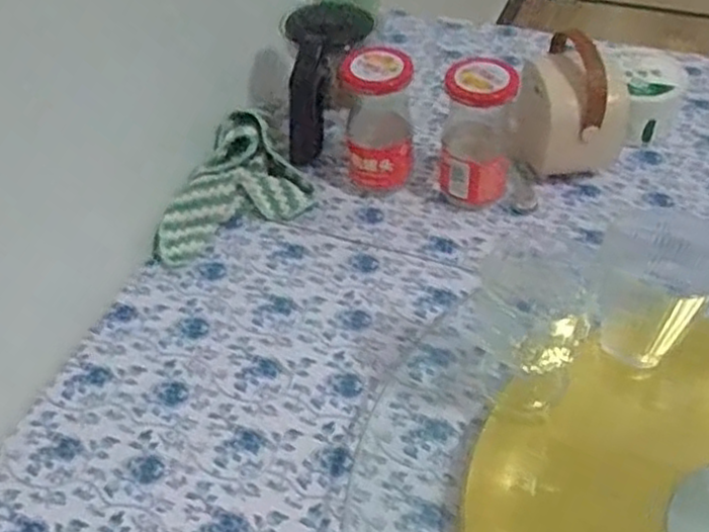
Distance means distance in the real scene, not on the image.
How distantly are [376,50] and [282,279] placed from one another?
8.34 inches

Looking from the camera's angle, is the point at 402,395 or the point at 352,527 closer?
the point at 352,527

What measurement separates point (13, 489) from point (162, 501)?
0.341 feet

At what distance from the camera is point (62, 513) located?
0.474m

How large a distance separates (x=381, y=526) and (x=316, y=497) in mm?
48

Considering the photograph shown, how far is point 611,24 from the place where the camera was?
201.0 cm

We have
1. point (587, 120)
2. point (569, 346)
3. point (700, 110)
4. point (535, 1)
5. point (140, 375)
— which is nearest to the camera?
point (569, 346)

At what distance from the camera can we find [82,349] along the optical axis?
0.564 meters

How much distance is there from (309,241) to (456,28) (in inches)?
15.89

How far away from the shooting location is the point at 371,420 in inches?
20.00

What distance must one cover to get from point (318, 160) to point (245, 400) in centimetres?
26.6

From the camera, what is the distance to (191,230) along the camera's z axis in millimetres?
639

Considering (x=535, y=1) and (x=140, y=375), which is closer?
(x=140, y=375)

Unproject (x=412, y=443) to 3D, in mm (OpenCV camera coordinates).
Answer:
(39, 121, 493)

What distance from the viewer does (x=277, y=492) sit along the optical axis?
47.9 cm

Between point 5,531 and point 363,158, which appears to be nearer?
point 5,531

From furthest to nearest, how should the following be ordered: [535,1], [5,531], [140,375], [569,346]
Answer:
[535,1] → [140,375] → [5,531] → [569,346]

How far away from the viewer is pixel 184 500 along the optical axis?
478 millimetres

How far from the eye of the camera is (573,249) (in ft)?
2.009

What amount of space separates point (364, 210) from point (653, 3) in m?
1.699

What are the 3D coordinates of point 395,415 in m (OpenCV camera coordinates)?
(0.029, 0.105, 0.508)

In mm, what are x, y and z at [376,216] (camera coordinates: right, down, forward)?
(20, -44, 654)

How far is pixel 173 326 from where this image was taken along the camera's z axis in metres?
0.578
